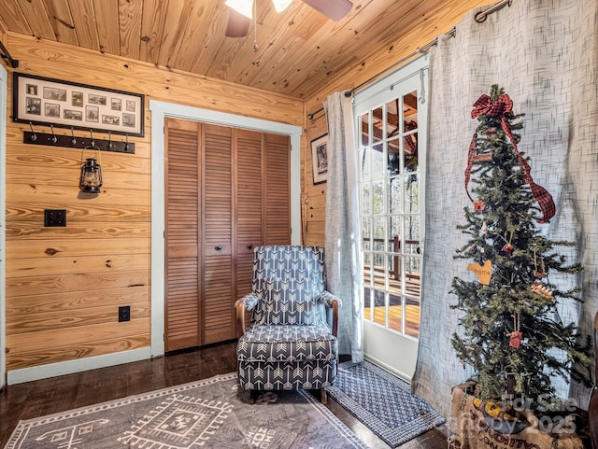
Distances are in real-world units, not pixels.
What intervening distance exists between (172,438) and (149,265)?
4.81ft

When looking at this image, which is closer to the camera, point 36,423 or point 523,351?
point 523,351

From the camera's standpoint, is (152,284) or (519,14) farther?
(152,284)

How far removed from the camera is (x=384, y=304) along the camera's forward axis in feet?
8.11

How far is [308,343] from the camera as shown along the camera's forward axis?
1.95 meters

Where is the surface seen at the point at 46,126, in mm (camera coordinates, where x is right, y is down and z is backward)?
(-1961, -761, -2367)

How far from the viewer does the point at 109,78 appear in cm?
259

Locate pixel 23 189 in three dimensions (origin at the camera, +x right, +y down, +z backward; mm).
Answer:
(-2063, -266, -2287)

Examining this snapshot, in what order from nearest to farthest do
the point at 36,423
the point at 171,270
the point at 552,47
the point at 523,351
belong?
the point at 523,351, the point at 552,47, the point at 36,423, the point at 171,270

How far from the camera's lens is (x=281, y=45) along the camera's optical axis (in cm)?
242

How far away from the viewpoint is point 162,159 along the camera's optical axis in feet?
9.04

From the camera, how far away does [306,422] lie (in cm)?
177

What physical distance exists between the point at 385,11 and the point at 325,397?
8.51ft

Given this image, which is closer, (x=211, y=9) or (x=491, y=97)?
(x=491, y=97)

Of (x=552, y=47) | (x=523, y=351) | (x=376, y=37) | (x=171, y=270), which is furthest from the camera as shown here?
(x=171, y=270)

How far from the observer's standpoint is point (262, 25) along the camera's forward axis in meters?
2.16

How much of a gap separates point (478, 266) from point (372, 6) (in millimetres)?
1781

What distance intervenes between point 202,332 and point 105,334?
31.2 inches

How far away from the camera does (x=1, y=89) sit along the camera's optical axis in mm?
2178

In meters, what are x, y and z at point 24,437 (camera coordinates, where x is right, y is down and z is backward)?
(-1.48, 1.15, -1.64)

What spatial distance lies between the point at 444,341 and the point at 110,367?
2559mm

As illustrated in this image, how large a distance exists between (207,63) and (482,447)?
124 inches

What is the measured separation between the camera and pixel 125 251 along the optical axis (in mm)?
2615
